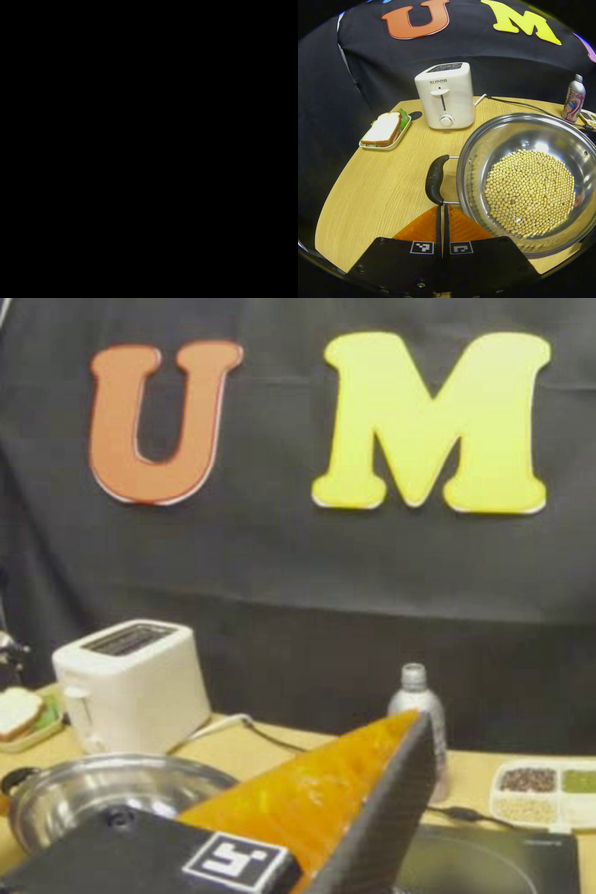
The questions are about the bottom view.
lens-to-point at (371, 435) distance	872mm
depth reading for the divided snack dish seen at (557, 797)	600mm
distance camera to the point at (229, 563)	977mm
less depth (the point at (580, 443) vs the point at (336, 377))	the point at (580, 443)
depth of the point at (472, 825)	592mm
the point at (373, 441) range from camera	871mm
